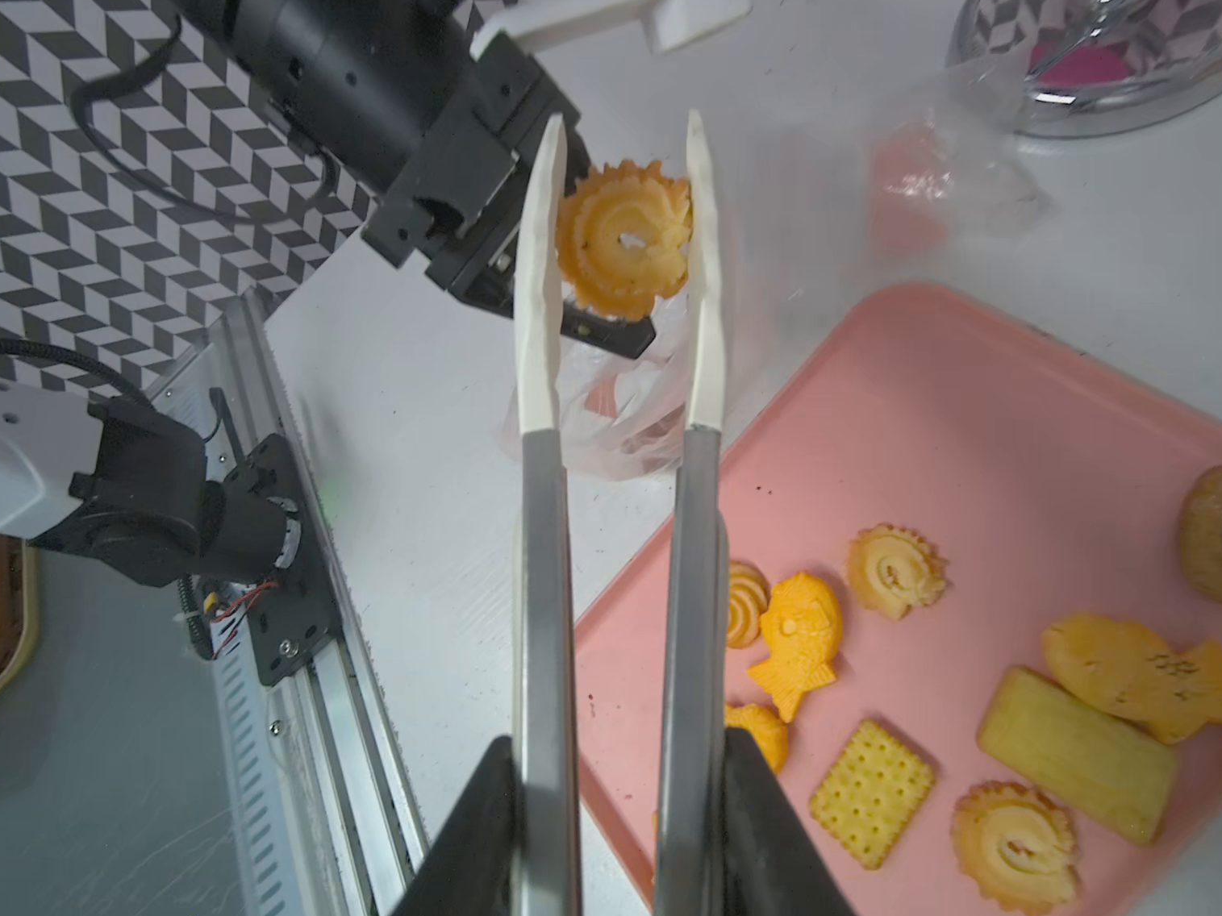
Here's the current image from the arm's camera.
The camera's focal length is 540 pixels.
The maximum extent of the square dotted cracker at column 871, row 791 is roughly 1.9 inches.
